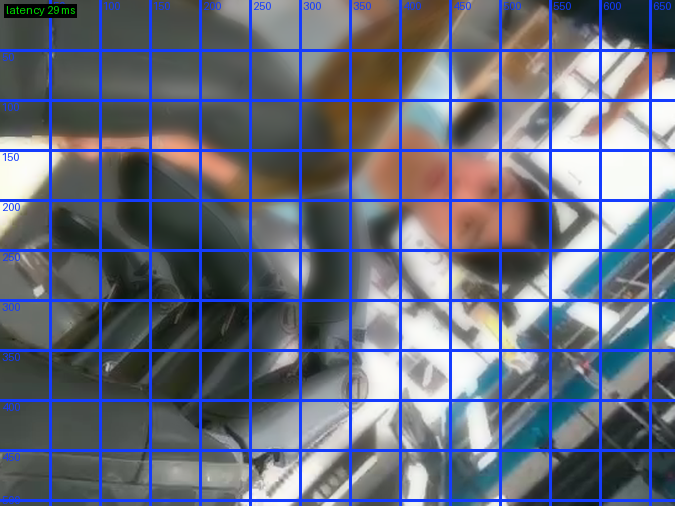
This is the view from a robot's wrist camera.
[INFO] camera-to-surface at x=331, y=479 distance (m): 7.57
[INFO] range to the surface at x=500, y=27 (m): 2.54
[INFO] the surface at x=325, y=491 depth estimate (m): 7.58
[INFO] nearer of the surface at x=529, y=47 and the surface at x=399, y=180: surface at x=399, y=180
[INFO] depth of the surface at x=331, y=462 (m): 7.58
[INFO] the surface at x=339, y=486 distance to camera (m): 7.53
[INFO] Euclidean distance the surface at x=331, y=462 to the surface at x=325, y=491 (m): 0.45
